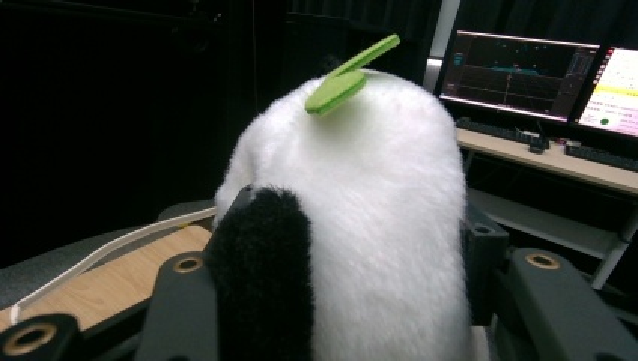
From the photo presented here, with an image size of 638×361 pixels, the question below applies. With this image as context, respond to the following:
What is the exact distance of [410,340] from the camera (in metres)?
0.06

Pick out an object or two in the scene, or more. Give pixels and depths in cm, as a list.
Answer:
- panda plush (361,218): 6.9 cm
- desk (546,163): 125.1 cm

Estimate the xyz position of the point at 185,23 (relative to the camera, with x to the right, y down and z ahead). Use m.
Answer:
(-0.511, -0.605, 1.253)

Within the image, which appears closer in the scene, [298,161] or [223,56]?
[298,161]

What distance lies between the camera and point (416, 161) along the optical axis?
0.248 ft

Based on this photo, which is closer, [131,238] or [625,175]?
[131,238]

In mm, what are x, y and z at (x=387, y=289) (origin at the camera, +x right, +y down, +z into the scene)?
(14, 22, 65)

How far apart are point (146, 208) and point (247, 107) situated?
723 millimetres

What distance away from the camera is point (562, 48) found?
1.44m

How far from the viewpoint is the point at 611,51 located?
135.9 centimetres

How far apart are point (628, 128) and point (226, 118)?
5.730 ft

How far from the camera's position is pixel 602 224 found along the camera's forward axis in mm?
1579

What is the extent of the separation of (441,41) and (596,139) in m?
0.92

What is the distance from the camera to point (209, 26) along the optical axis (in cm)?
132.1

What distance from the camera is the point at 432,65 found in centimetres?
191.1

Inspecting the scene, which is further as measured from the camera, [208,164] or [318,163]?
[208,164]

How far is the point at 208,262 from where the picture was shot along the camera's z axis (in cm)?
6.8

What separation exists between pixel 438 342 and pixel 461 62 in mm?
1848
